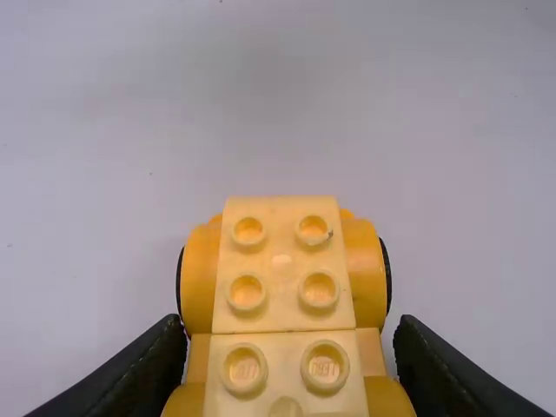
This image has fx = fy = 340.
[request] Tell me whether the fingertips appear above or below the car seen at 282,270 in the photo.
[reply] below
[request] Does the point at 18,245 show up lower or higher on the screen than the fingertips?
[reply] higher
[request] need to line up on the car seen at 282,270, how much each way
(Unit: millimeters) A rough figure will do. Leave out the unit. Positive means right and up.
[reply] (-1, 22)
